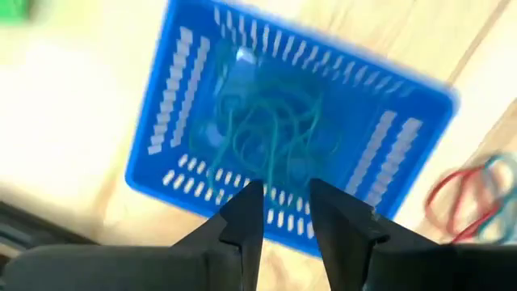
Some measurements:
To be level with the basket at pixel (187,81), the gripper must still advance 7.1 centimeters.
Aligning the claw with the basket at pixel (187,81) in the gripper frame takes 5.6 centimeters to the left and 3.9 centimeters up.
